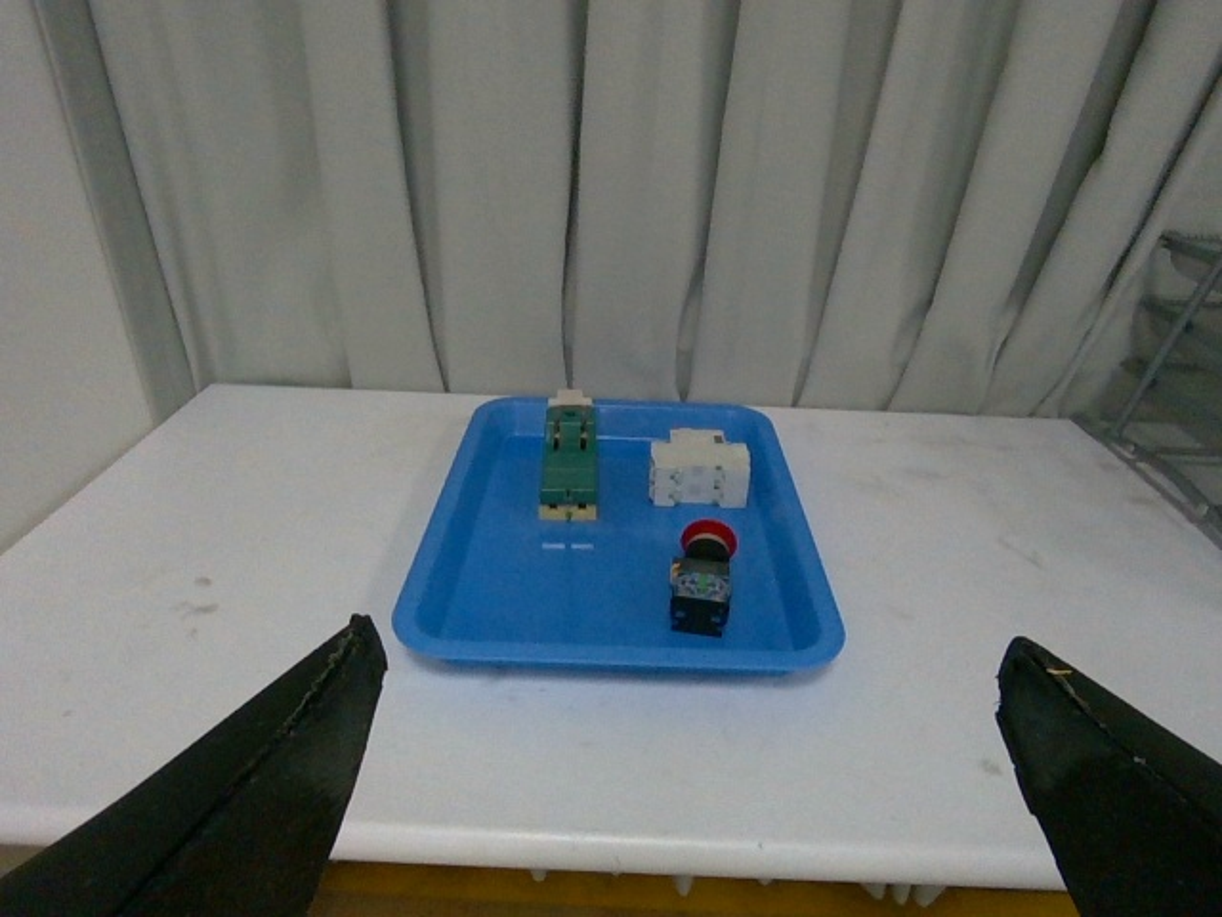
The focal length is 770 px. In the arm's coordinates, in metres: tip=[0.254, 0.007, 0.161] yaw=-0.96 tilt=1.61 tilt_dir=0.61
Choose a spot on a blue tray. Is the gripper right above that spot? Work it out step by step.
Blue tray: at (478, 602)
Going straight down, the gripper lands: below the image
Error right in the image ≈ -0.088 m
Error up in the image ≈ 0.321 m
Image right, in the arm's axes = (cos(yaw), sin(yaw)) = (cos(-0.96), sin(-0.96)) = (0.574, -0.819)
Image up, in the arm's axes = (-sin(yaw), cos(yaw)) = (0.819, 0.574)
Move = error right × image right + error up × image up = -0.088 × (0.574, -0.819) + 0.321 × (0.819, 0.574) = (0.212, 0.256) m
Target = tip + move = (0.254, 0.007) + (0.212, 0.256) = (0.466, 0.263) m
Distance to move = √(0.212² + 0.256²) = 0.332 m
Lined up (within 0.02 m)? 0.332 ≥ 0.02, so no
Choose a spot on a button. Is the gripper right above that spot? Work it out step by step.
Button: at (703, 574)
Going straight down, the gripper lands: below the image
Error right in the image ≈ 0.057 m
Error up in the image ≈ 0.312 m
Image right, in the arm's axes = (cos(yaw), sin(yaw)) = (cos(-0.96), sin(-0.96)) = (0.574, -0.819)
Image up, in the arm's axes = (-sin(yaw), cos(yaw)) = (0.819, 0.574)
Move = error right × image right + error up × image up = 0.057 × (0.574, -0.819) + 0.312 × (0.819, 0.574) = (0.288, 0.132) m
Target = tip + move = (0.254, 0.007) + (0.288, 0.132) = (0.542, 0.139) m
Distance to move = √(0.288² + 0.132²) = 0.317 m
Lined up (within 0.02 m)? 0.317 ≥ 0.02, so no
